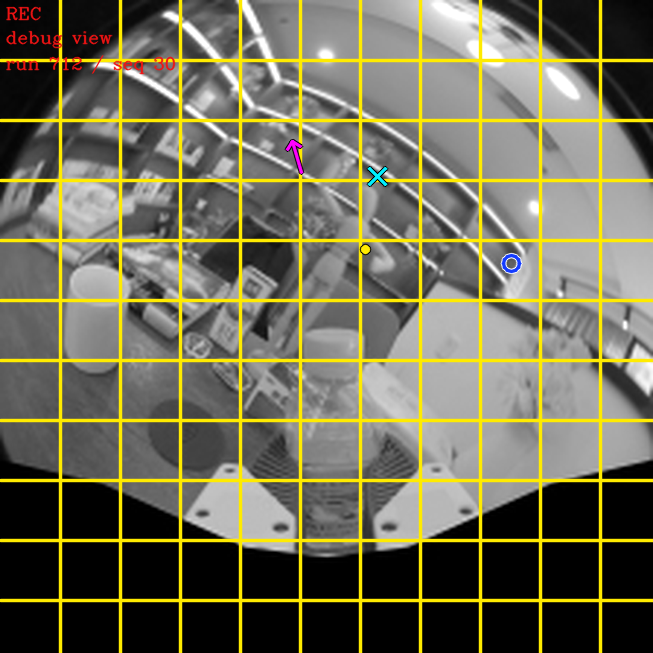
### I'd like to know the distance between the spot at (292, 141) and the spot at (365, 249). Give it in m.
1.276 m

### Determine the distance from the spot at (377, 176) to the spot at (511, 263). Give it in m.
Somewhere around 1.703 m.

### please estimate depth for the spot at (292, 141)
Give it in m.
It's about 1.908 m away.

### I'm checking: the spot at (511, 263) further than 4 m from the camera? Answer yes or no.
no

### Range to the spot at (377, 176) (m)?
The spot at (377, 176) sits about 2.019 m away.

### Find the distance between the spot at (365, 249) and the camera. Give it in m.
The camera is 2.268 m from the spot at (365, 249).

